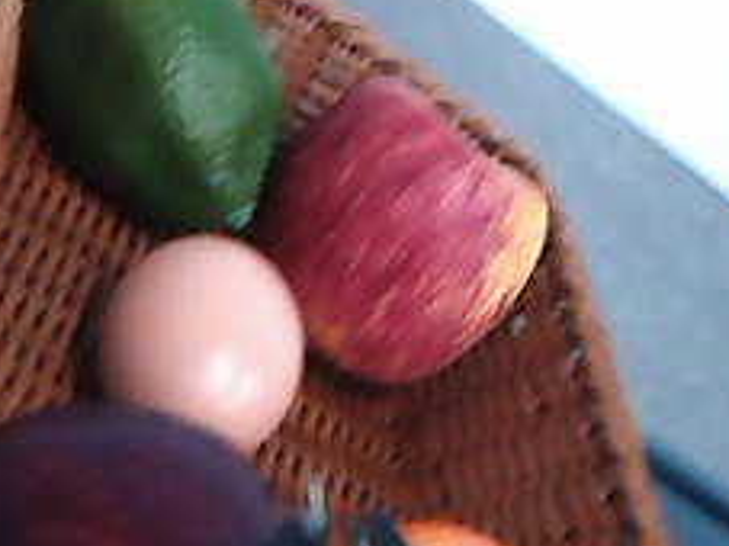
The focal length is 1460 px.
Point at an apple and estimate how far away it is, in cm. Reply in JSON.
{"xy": [406, 236], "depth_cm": 35.4}
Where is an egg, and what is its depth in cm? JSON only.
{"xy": [197, 342], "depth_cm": 29.3}
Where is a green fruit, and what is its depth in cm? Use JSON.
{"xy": [149, 69], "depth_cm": 34.8}
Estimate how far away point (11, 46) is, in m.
0.303
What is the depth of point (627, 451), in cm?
35.8
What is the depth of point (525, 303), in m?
0.413
